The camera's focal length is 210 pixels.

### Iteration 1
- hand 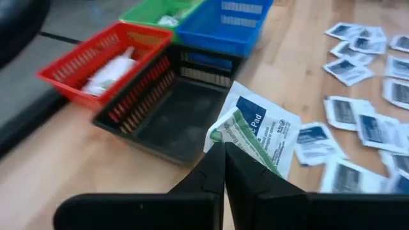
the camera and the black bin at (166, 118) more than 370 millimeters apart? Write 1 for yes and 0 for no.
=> 0

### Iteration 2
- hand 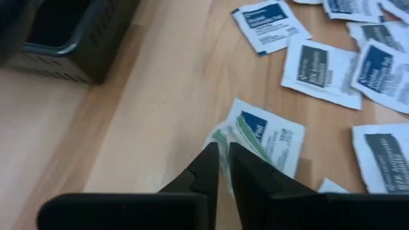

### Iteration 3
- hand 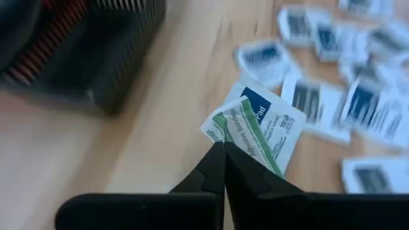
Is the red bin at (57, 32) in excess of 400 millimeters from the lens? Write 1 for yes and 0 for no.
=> 0
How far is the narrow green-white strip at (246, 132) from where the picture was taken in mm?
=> Somewhere near 123 millimeters.
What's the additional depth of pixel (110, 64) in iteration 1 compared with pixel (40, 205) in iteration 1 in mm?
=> 115 millimeters more distance.
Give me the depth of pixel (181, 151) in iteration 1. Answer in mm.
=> 231 millimeters, roughly.
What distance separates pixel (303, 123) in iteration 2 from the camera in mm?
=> It's roughly 136 millimeters from the lens.
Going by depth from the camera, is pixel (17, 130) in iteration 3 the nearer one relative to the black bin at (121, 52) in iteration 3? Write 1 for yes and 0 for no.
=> 0
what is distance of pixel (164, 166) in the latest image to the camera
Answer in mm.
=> I'd estimate 146 millimeters.
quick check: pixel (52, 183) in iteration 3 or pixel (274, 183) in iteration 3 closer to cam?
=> The nearer one is pixel (274, 183) in iteration 3.
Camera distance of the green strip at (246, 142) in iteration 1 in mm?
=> About 116 millimeters.
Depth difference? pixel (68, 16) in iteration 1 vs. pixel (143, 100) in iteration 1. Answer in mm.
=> By about 2301 millimeters.
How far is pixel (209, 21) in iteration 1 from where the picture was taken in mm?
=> Maybe 378 millimeters.
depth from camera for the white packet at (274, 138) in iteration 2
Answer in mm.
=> The white packet at (274, 138) in iteration 2 sits about 131 millimeters away.
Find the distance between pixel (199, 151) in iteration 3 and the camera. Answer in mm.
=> About 151 millimeters.
